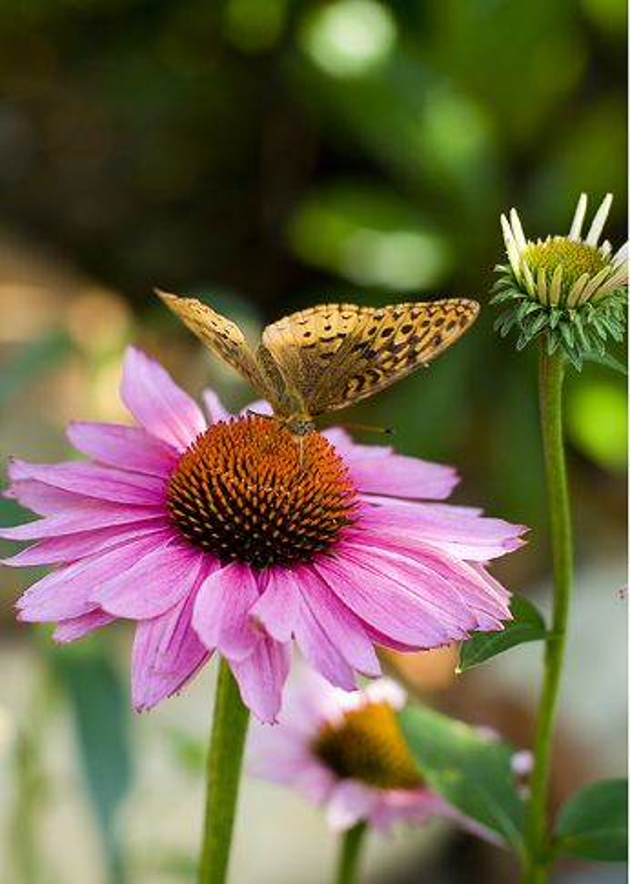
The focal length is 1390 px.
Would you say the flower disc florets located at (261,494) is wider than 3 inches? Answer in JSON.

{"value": false}

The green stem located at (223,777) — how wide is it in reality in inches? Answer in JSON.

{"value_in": 0.2}

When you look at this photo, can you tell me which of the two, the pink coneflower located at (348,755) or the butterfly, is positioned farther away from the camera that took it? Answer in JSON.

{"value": "pink coneflower"}

